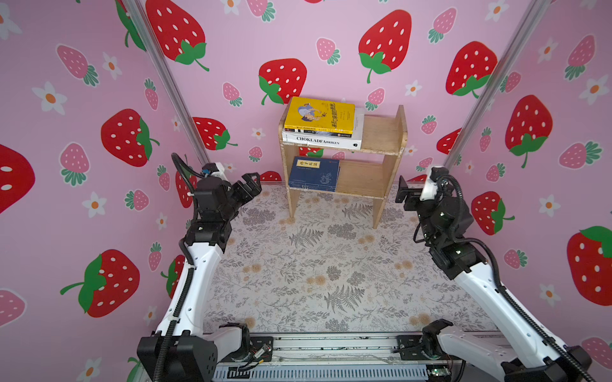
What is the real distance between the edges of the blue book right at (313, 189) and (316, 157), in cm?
13.7
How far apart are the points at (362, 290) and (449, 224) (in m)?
0.49
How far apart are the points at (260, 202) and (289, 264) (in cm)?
37.1
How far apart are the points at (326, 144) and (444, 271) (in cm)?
47.8
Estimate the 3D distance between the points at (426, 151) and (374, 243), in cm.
53.3
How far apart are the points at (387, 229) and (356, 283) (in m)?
0.31
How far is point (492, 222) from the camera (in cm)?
89.1
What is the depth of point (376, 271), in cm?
93.2
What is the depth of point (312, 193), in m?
1.20
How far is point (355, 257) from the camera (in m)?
0.97
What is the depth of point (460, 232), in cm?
50.5
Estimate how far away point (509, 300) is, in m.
0.43
